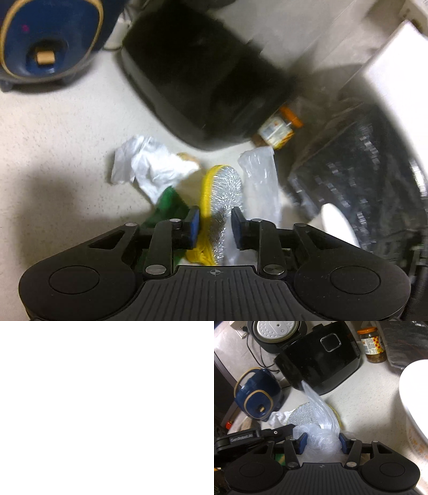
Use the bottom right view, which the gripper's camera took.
Q: Depth to the black cooker near [321, 361], please.
A: 8.7 inches
Q: Along the viewing direction, how far away is the surface at [286, 355]?
A: 8.2 inches
Q: Is the counter near [367, 395] less than 12 inches out from the lens? Answer yes or no.
A: Yes
Q: Depth to the surface at [290, 397], please.
A: 16.6 inches
